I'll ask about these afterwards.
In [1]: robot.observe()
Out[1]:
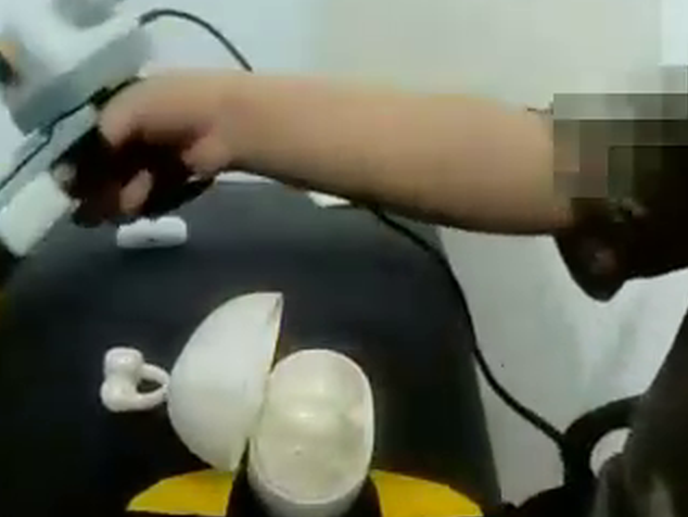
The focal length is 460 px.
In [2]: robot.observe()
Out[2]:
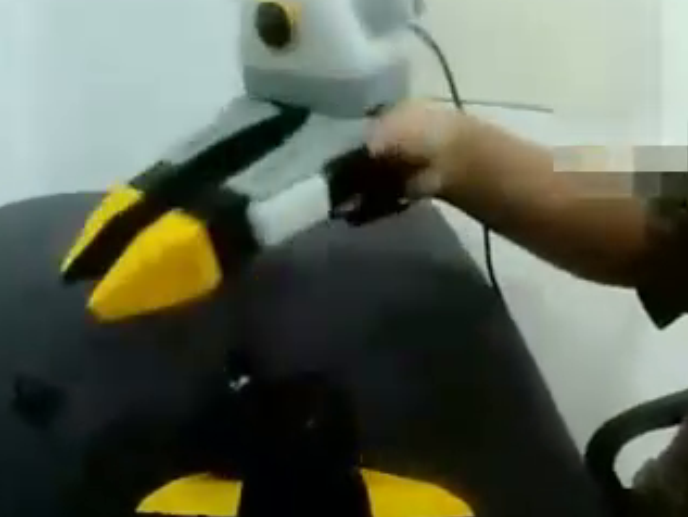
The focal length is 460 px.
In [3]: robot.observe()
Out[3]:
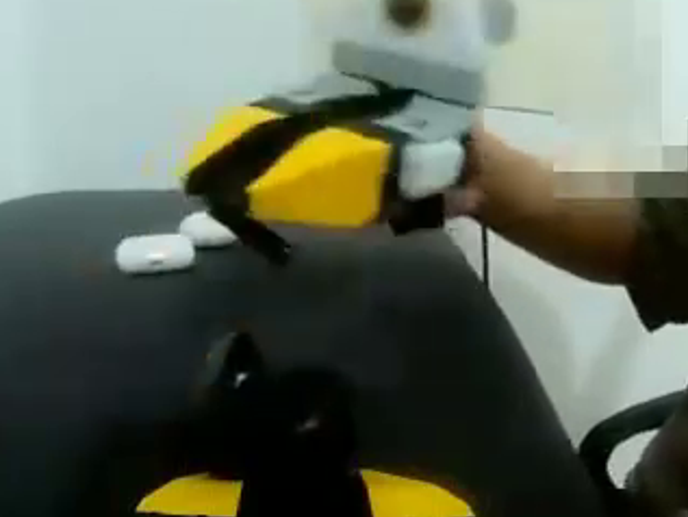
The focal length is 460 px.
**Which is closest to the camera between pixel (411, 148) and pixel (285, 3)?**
Pixel (411, 148).

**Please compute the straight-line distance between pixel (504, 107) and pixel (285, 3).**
37.9 centimetres.

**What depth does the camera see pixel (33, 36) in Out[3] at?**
64.4 centimetres.

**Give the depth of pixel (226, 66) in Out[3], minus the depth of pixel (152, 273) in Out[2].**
52.5 centimetres.

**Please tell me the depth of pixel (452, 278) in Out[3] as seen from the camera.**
33.2 centimetres.

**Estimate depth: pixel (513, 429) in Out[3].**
16.4 centimetres.

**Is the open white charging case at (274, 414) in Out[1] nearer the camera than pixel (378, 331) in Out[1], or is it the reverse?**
The open white charging case at (274, 414) in Out[1].

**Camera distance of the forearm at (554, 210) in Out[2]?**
27.4 centimetres.

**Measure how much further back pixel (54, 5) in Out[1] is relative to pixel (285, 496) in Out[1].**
6.0 centimetres.

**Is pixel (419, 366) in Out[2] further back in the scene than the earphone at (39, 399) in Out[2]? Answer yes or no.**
Yes.

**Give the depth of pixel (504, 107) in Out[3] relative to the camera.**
66.8 centimetres.

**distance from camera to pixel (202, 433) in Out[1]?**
9.3 centimetres.

